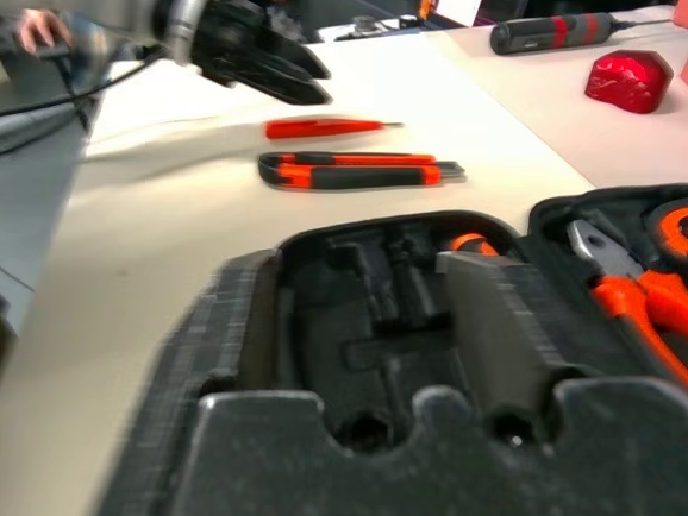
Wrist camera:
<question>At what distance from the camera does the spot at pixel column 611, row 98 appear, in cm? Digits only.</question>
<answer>44.7</answer>
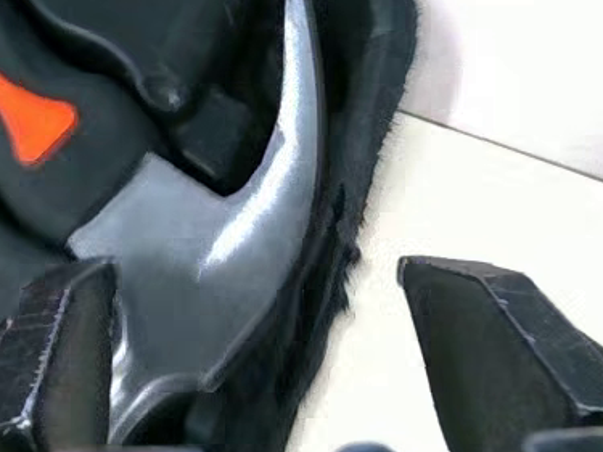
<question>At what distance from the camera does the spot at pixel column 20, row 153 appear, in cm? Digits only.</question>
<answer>11.5</answer>
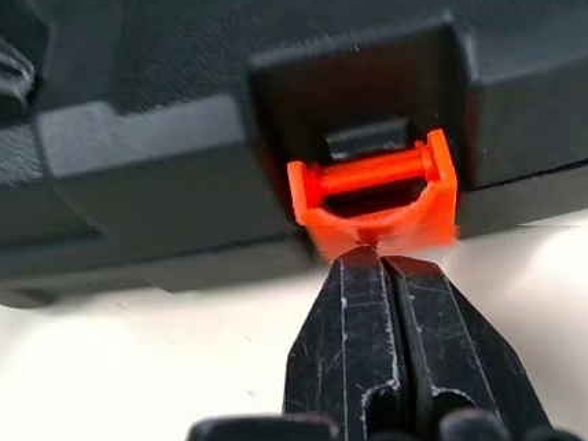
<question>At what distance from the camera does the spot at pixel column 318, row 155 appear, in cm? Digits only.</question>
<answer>10.5</answer>
